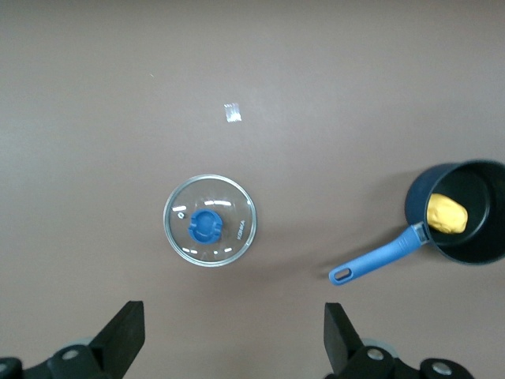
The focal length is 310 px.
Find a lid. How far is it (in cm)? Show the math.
Pixel: (210, 230)
Edge pixels: (177, 188), (242, 254)
Span in pixels = sqrt((242 - 177)^2 + (254 - 188)^2) = 93 px
Real span: about 17.3 cm
Distance from the camera = focal length * real span / span in pixels = 310 * 17.3 / 93 = 57.7 cm
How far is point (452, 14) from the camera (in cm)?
52.9
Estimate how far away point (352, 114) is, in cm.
54.8
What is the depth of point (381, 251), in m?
0.478
